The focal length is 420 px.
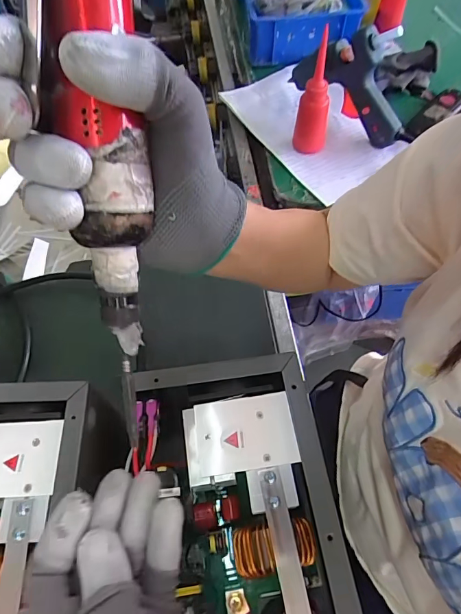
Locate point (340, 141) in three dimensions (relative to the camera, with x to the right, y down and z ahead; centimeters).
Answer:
(17.4, -26.2, 66.0)

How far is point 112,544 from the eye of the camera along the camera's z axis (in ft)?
0.698

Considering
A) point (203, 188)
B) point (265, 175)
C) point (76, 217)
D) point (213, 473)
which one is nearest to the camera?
point (76, 217)

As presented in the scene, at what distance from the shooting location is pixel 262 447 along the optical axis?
0.297 meters

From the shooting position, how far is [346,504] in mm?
482

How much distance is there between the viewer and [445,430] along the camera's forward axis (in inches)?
11.07

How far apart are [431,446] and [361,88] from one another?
1.690 ft

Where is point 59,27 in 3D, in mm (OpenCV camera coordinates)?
(-70, -115, 171)

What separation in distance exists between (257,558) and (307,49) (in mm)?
775

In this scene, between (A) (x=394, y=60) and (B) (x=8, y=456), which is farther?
(A) (x=394, y=60)

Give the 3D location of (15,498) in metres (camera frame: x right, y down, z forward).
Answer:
(-0.148, 0.132, 0.287)

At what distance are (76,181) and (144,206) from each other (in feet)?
0.108

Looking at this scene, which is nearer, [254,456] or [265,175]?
[254,456]

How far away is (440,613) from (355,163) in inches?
21.53

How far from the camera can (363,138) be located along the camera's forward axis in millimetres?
651

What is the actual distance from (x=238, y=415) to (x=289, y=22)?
69.0 centimetres

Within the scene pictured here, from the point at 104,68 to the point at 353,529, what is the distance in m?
0.493

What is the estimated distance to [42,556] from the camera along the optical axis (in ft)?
0.691

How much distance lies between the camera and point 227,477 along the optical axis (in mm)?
289

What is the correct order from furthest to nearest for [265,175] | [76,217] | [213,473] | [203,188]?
[265,175] > [213,473] > [203,188] > [76,217]

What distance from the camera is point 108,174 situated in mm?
171

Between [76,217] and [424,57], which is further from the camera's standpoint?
[424,57]

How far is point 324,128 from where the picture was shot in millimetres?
607
